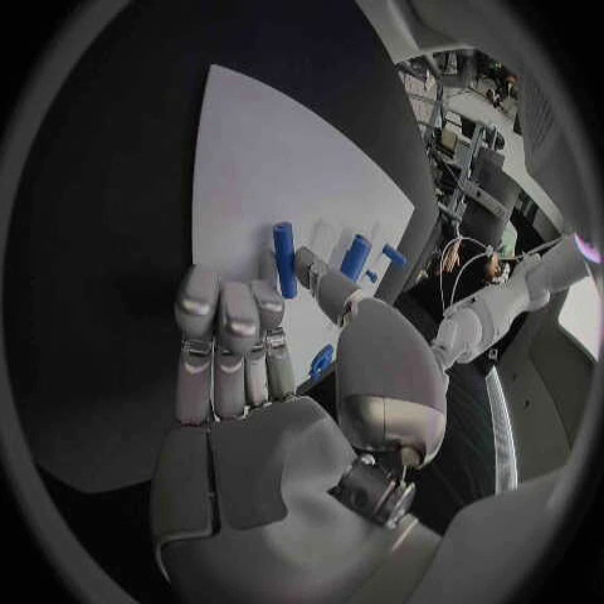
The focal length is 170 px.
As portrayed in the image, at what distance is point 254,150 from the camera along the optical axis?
0.087 m

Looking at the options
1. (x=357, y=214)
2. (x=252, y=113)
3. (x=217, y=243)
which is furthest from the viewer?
(x=357, y=214)

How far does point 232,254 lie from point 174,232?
4.4 cm

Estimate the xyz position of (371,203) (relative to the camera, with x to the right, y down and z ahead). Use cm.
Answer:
(9.4, -9.9, 18.8)

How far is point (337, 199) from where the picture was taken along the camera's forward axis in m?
0.152

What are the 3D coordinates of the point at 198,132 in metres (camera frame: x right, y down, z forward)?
(-0.053, -0.071, 0.063)

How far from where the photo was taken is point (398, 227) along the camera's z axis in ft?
0.916

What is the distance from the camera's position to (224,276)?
123 millimetres

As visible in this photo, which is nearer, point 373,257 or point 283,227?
point 283,227

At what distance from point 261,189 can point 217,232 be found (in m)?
0.038

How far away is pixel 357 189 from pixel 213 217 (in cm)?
14.6

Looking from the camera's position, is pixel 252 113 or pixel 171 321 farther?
pixel 171 321

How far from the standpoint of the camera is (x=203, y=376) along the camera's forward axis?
75mm

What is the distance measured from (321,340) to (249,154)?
27.7cm

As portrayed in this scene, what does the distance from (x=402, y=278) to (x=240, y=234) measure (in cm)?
62.8

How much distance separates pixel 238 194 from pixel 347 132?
105 mm

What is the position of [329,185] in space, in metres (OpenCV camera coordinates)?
(0.028, -0.083, 0.136)

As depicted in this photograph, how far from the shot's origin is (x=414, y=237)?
1.330 ft

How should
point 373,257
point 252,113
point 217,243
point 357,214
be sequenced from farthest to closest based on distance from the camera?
point 373,257, point 357,214, point 217,243, point 252,113

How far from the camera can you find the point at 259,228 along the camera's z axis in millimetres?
121

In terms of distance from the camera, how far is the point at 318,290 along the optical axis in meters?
0.112

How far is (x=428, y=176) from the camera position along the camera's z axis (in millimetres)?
273
